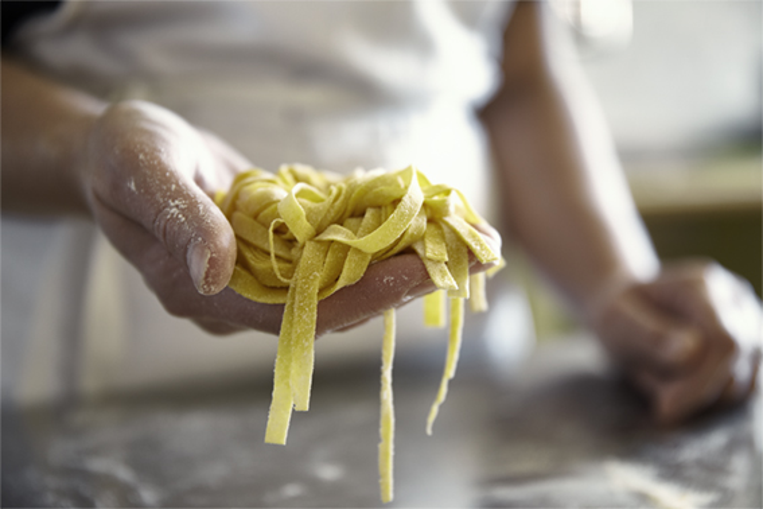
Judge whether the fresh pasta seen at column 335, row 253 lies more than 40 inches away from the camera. No.
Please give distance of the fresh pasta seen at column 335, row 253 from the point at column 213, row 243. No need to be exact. 2 inches.
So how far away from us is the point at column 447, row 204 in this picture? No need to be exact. 17 inches.
